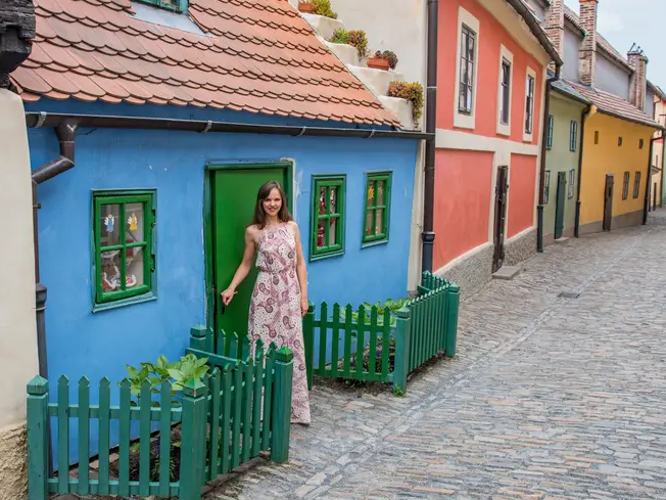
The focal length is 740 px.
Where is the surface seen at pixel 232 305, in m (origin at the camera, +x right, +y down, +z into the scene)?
(-0.94, 0.51, 6.87)

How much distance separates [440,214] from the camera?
38.7 feet

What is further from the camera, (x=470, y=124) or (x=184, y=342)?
(x=470, y=124)

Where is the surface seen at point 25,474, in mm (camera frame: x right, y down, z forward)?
(-1914, 1398, 4508)

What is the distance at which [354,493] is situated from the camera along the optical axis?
523 cm

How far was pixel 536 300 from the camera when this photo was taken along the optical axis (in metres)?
13.3

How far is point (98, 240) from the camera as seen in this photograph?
5187 millimetres

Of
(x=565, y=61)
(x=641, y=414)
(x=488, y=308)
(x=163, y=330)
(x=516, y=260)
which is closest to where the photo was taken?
(x=163, y=330)

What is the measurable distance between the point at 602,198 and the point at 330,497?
25813mm

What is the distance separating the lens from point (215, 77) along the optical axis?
6599 millimetres

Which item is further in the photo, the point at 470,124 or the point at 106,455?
the point at 470,124

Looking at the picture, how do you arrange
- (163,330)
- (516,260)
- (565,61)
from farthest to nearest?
(565,61)
(516,260)
(163,330)

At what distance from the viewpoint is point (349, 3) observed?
10774mm

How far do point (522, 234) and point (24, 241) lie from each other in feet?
51.2

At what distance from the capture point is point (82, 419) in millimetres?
4464

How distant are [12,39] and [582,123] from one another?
2335cm

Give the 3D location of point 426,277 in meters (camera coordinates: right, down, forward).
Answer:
(1.14, 0.34, 9.29)

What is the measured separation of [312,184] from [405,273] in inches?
118

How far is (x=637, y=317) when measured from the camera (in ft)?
38.6

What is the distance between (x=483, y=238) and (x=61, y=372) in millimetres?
10924

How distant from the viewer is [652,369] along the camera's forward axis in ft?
28.7

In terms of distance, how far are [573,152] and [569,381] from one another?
1774cm

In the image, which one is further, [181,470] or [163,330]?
[163,330]
